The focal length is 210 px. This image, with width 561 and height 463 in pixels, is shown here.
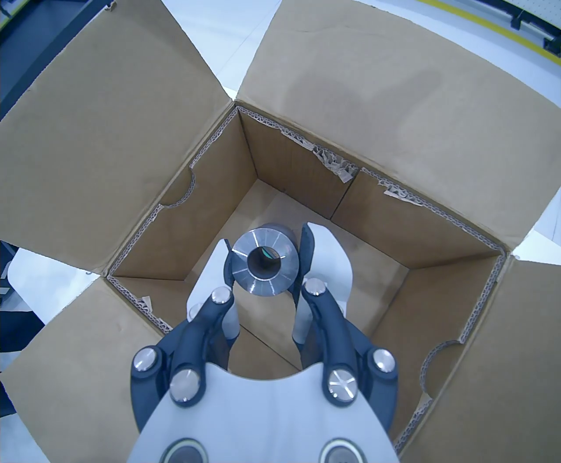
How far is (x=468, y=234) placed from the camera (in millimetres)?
177

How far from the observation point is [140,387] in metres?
0.06

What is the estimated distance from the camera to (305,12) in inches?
7.30

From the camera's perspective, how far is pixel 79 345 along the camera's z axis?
0.18m

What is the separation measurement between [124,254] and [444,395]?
0.31 metres

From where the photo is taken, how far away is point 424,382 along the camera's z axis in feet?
0.56

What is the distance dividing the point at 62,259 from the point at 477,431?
0.35m

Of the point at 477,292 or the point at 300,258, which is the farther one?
the point at 477,292

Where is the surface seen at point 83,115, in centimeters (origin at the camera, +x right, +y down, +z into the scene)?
(-14.7, -9.5, 15.8)

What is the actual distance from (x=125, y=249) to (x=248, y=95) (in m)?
0.21

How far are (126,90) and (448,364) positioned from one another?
35.1 cm

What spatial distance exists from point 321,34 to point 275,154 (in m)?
0.13

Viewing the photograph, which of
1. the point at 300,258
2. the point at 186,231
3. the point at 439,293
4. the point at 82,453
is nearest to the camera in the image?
the point at 300,258

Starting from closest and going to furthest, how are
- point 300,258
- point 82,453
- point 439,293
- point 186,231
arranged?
point 300,258 → point 82,453 → point 439,293 → point 186,231

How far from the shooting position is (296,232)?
35.1 centimetres

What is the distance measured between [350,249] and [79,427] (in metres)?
0.35

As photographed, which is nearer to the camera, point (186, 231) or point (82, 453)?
point (82, 453)

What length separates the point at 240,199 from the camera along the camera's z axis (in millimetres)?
373

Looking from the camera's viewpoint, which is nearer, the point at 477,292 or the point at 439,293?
the point at 477,292

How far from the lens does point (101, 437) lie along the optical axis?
151 millimetres

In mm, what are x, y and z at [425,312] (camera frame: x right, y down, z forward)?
(171, 86, 223)

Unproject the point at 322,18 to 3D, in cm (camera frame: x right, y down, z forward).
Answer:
(5.1, -20.5, 18.2)

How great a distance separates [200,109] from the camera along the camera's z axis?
217mm
